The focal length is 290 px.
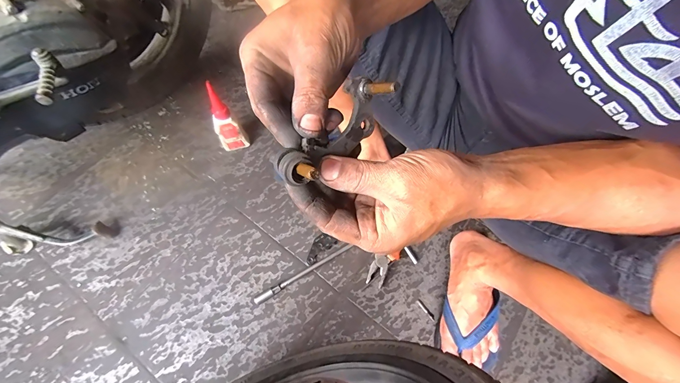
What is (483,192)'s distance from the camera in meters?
0.202

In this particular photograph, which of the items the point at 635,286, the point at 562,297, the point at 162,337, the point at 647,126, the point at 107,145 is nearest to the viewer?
the point at 647,126

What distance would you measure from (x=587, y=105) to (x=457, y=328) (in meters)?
0.404

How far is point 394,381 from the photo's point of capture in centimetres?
35.9

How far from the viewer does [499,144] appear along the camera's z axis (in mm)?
356

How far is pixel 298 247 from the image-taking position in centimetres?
58.8

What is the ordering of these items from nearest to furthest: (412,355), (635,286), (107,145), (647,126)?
1. (647,126)
2. (635,286)
3. (412,355)
4. (107,145)

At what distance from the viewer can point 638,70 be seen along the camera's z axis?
6.93 inches

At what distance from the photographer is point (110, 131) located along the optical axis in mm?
667

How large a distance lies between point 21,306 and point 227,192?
0.400m

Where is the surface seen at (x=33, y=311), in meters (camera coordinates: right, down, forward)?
(-0.550, 0.214, 0.521)

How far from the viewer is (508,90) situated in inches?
11.83

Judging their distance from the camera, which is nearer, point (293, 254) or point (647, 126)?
point (647, 126)

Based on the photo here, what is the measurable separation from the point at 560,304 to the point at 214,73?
32.59 inches

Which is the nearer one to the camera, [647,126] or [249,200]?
[647,126]

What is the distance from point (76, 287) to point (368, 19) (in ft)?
2.206

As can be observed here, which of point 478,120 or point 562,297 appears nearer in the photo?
point 562,297

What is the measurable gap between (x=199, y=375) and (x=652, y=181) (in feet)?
2.077

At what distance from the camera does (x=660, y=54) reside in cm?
16.2

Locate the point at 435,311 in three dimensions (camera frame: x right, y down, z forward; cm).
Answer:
(18.0, 22.5, 54.7)

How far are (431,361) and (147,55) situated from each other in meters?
0.794

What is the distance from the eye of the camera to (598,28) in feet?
0.600

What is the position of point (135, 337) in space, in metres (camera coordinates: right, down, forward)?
(-0.361, 0.257, 0.513)
